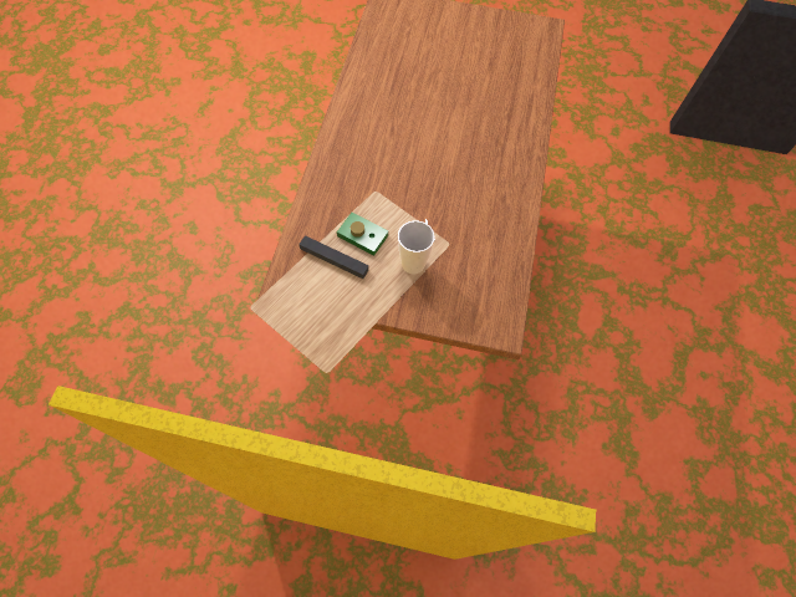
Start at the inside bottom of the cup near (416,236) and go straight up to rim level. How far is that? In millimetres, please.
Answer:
99
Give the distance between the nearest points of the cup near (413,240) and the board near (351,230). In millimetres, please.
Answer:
51
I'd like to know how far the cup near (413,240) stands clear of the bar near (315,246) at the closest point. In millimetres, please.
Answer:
64
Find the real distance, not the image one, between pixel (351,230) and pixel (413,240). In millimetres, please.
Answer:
129
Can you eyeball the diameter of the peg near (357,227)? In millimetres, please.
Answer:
29
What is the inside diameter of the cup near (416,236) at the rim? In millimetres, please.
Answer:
65
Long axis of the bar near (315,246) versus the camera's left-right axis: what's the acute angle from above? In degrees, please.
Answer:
27
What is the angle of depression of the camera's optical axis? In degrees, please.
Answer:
64
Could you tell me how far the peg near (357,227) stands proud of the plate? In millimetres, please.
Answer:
14
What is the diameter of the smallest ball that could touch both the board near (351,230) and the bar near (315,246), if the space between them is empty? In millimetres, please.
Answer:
33
